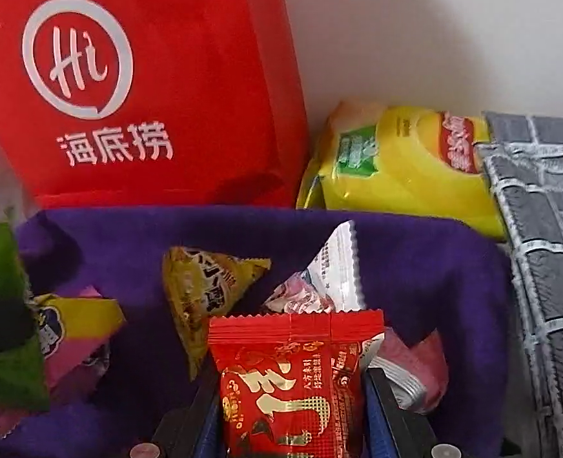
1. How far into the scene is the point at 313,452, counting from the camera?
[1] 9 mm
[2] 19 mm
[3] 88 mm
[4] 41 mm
[3]
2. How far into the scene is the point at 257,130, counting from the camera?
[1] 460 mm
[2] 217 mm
[2]
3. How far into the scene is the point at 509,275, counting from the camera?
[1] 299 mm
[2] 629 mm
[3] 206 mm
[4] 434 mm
[3]
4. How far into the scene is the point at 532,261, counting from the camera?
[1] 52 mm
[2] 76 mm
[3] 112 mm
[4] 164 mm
[4]
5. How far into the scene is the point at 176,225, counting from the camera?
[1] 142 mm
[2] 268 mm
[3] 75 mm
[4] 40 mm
[2]
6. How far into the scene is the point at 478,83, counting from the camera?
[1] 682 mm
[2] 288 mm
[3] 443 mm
[2]
